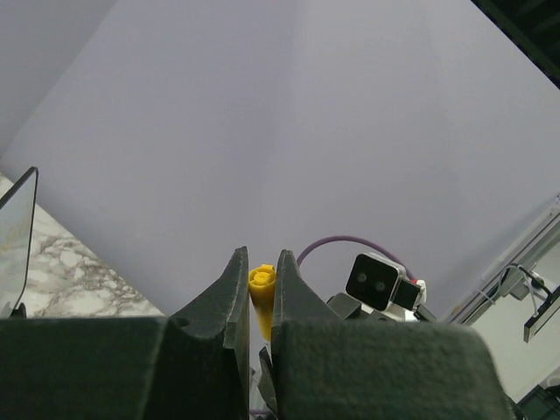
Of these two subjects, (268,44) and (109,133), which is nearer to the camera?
(268,44)

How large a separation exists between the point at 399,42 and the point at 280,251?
0.508 m

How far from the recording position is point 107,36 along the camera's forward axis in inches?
29.32

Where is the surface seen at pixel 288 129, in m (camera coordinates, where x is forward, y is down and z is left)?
(0.742, -0.184, -0.011)

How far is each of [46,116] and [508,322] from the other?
7.206ft

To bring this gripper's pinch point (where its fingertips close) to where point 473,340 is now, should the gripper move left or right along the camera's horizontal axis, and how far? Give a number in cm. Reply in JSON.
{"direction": "right", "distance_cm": 2.5}

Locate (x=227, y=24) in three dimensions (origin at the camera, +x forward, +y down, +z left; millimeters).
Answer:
(721, -403, 118)

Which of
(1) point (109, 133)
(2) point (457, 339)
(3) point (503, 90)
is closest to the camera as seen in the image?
(2) point (457, 339)

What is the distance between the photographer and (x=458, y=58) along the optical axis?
27.22 inches

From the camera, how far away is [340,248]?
775 millimetres

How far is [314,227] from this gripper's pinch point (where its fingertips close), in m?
0.624

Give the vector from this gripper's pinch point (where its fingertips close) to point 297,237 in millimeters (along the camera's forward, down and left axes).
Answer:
(625, 34, -40)

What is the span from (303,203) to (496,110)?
1.454 feet

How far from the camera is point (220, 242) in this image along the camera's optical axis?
790 millimetres

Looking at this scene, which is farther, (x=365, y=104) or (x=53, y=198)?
(x=53, y=198)

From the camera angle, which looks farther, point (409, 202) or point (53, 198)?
point (53, 198)

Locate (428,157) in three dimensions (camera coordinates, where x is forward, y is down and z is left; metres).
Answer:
(0.725, -0.121, -0.308)

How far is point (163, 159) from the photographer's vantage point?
0.774 metres

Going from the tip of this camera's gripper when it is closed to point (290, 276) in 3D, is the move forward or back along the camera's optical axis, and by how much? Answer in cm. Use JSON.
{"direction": "back", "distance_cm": 4.0}

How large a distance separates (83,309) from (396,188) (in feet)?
2.162

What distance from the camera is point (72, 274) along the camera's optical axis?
0.664m

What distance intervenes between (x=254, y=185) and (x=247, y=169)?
1.57 inches

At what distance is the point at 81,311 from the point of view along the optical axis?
0.608 metres

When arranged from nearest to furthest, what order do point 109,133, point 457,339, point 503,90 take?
1. point 457,339
2. point 503,90
3. point 109,133

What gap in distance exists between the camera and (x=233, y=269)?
116mm

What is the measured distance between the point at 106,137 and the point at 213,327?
832mm

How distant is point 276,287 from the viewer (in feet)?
0.332
